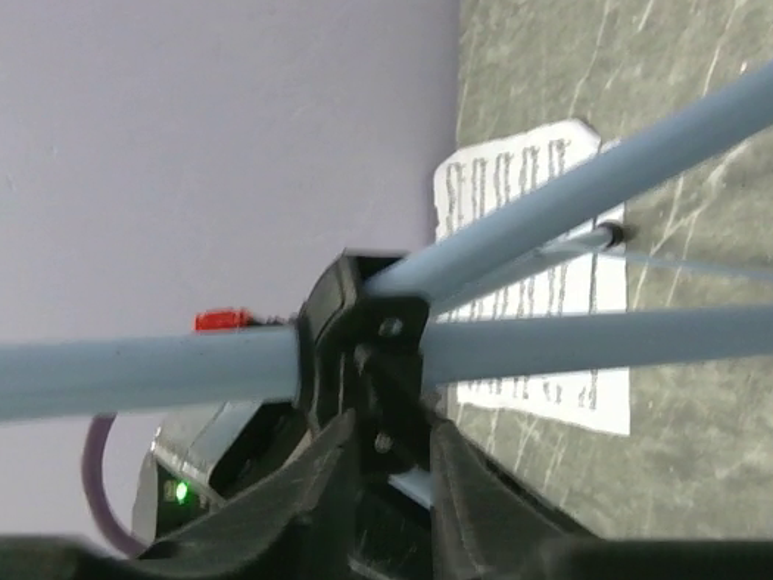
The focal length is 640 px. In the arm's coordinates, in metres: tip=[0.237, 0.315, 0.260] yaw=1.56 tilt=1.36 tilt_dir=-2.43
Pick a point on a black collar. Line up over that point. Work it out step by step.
Black collar: pixel (364, 331)
Spot straight below the gripper: (395, 430)
Gap right in the picture ≈ 0.004 m
Gap up in the picture ≈ 0.023 m
Picture right, in the arm's axes = (cos(yaw), sin(yaw)) = (cos(1.56), sin(1.56)) = (0.011, 1.000)
Picture up, in the arm's axes = (-sin(yaw), cos(yaw)) = (-1.000, 0.011)
Move = gap right · picture right + gap up · picture up = 0.004 · (0.011, 1.000) + 0.023 · (-1.000, 0.011) = (-0.023, 0.004) m
Target = tip + move = (0.237, 0.315) + (-0.023, 0.004) = (0.214, 0.319) m
Length of the move = √((-0.023)² + 0.004²) = 0.023 m
Lined up before the move (within 0.02 m)? 0.023 ≥ 0.02, so no
